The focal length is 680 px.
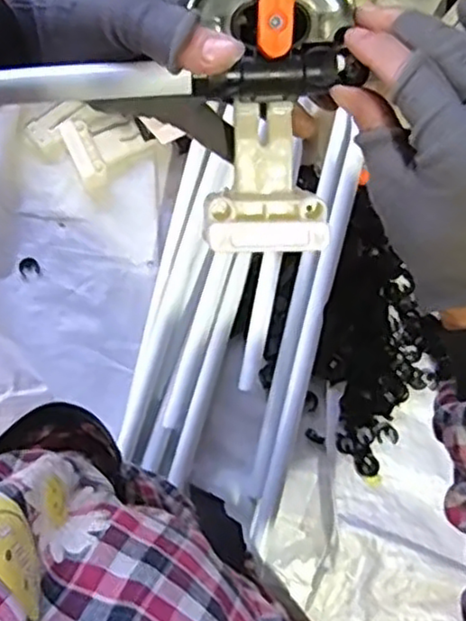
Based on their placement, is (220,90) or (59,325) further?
(59,325)

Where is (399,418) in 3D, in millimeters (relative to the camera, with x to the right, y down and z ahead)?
(156, 100, 649)

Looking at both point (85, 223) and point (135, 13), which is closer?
point (135, 13)

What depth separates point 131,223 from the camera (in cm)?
68.1

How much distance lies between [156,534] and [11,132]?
1.723 feet

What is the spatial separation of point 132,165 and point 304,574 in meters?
0.423

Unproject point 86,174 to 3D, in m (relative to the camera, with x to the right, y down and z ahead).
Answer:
(-0.146, -0.135, 0.669)

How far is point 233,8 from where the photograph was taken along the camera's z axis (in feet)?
1.027

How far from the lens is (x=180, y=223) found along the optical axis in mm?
622

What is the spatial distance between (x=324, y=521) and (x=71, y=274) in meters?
0.331

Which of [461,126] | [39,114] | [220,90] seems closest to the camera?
[461,126]

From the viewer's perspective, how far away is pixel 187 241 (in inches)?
24.21

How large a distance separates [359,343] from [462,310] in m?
0.339

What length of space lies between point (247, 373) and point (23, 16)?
0.359 metres

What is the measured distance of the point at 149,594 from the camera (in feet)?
0.769

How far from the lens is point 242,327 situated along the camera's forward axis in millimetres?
631

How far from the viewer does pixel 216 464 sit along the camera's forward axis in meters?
0.640

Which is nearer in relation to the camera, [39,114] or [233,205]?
[233,205]

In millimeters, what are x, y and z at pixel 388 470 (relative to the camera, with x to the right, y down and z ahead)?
(144, 146, 644)

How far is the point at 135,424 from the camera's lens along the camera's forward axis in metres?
0.615

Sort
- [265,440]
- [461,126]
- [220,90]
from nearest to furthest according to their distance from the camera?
[461,126], [220,90], [265,440]

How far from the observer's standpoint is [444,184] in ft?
0.923

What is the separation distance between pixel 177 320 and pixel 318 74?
33.8 cm
